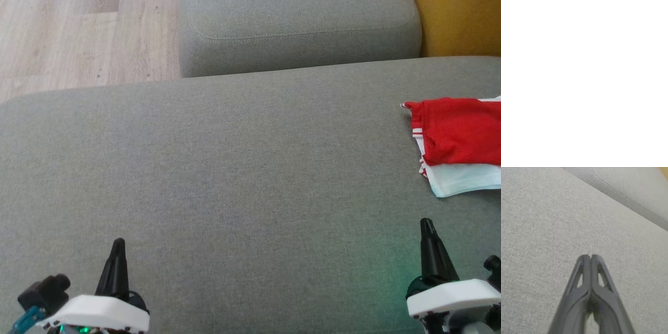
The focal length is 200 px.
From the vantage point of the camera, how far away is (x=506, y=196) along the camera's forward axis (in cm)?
24.9

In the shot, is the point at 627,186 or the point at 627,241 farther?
the point at 627,186

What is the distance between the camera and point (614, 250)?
0.295m

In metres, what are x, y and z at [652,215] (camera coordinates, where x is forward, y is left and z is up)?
(0.697, -0.238, 0.121)

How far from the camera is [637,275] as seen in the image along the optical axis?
286 millimetres

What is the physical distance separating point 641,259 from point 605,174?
0.425 meters

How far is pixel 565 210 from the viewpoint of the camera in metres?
0.296

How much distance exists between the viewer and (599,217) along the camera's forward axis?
1.109 ft

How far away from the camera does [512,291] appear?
0.588ft

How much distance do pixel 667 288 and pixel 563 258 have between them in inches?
6.77

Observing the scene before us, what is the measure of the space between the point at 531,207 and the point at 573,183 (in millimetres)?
153

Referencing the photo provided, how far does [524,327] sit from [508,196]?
16.1 centimetres

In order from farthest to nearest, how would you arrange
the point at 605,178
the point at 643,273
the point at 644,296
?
the point at 605,178 → the point at 643,273 → the point at 644,296

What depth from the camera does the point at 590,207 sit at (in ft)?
1.135

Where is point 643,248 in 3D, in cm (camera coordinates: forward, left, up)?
(34.7, -10.2, 0.3)

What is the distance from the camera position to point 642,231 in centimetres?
40.1

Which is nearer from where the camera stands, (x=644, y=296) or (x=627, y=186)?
(x=644, y=296)

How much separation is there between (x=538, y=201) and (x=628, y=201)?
44.7 centimetres

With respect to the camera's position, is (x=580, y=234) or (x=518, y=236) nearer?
(x=518, y=236)

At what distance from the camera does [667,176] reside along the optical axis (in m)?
1.325

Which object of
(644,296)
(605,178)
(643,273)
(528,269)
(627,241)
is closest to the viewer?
(528,269)

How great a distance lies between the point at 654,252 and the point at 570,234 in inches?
6.80

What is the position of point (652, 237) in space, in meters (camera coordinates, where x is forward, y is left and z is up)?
(0.407, -0.138, 0.028)
